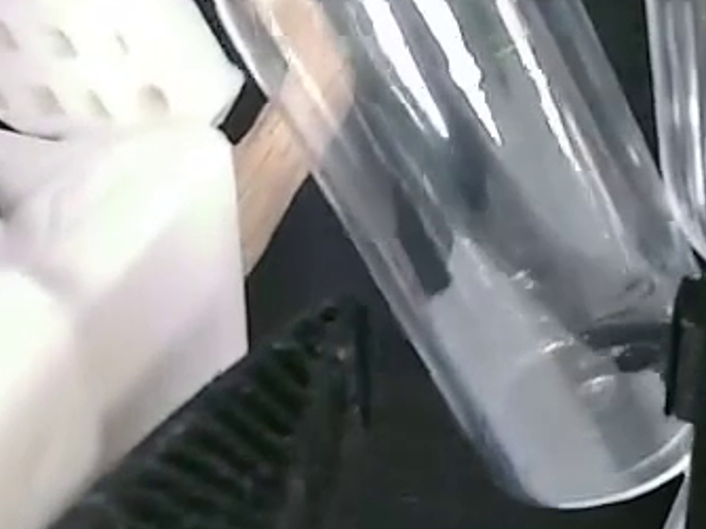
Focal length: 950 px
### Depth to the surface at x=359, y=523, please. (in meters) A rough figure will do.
0.20 m.

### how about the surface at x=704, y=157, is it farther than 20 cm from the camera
Nope.

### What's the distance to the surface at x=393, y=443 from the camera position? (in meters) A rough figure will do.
0.19 m.

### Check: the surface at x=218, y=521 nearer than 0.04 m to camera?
Nope.

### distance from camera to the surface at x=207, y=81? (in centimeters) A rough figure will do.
15 cm.

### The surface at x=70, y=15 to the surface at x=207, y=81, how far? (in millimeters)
22 mm.

